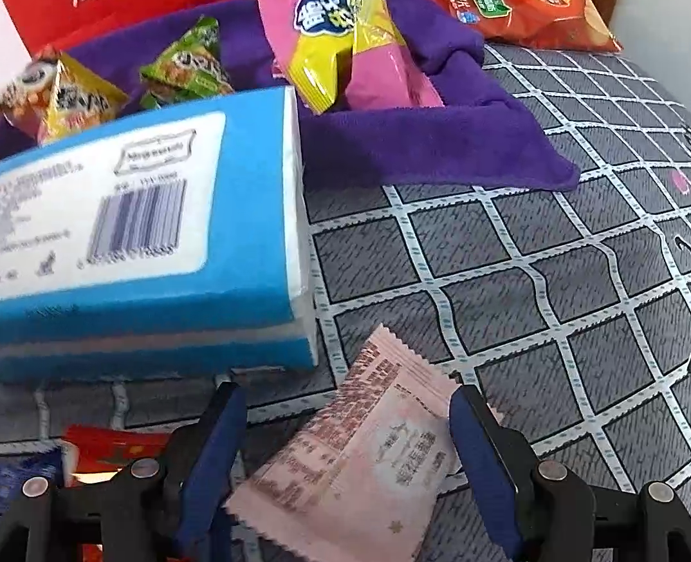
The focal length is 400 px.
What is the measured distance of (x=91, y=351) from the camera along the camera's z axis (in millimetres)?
105

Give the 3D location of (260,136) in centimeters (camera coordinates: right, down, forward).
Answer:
(-2.6, -4.3, 11.2)

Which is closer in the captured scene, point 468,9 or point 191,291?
point 191,291

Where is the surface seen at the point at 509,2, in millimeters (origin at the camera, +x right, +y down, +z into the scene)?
(132, -226, 242)

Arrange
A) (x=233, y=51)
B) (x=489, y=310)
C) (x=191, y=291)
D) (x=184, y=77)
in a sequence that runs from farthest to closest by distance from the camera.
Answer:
1. (x=233, y=51)
2. (x=184, y=77)
3. (x=489, y=310)
4. (x=191, y=291)

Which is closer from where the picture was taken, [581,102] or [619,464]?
[619,464]

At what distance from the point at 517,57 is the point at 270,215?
10.52 inches

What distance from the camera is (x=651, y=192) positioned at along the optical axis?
17.5 centimetres

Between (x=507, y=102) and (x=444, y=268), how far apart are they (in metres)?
0.085

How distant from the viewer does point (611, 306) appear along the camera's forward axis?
142mm

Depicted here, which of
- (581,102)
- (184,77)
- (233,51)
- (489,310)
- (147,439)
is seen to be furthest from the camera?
(233,51)

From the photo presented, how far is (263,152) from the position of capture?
0.355ft

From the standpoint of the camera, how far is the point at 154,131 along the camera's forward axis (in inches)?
4.61

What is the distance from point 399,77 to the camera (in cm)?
17.6

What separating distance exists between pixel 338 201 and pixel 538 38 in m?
0.249

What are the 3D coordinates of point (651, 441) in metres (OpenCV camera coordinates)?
(0.117, 0.060, 0.108)

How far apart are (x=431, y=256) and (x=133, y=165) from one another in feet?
0.383

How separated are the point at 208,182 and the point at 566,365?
0.137 metres

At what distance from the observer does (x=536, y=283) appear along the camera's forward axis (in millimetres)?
148

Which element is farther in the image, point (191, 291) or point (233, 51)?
point (233, 51)

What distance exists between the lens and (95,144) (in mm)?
117

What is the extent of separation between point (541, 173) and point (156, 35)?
30.5 cm

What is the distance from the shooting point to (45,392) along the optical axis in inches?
4.94
